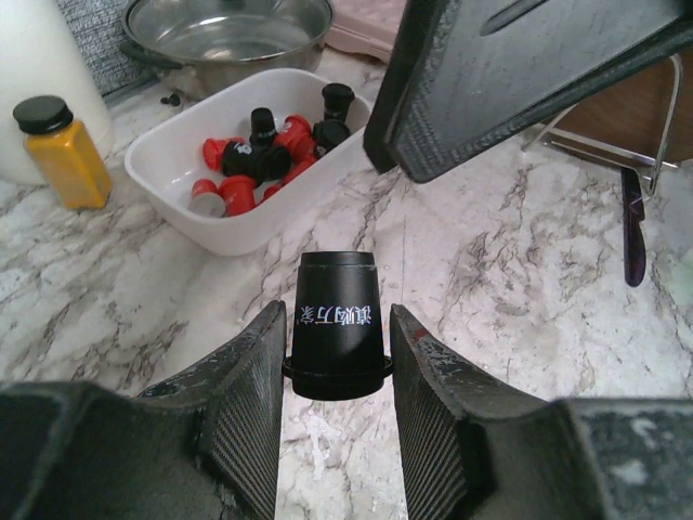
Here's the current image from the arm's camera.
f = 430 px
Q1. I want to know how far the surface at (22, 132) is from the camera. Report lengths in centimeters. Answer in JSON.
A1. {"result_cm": 39.5}

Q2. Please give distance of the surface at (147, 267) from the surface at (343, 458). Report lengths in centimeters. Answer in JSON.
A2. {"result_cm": 24.7}

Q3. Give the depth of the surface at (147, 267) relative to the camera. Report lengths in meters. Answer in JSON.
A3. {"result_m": 0.395}

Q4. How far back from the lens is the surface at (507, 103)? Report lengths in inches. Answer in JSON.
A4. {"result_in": 3.8}

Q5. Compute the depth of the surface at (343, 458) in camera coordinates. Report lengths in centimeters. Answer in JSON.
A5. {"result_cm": 30.1}

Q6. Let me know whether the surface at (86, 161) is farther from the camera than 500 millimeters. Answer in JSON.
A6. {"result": false}

